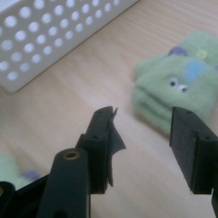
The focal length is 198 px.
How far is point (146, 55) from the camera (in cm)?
22.7
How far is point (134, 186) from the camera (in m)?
0.160
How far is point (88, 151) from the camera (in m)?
0.073
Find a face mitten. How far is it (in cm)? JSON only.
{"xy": [183, 82], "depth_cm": 17.8}
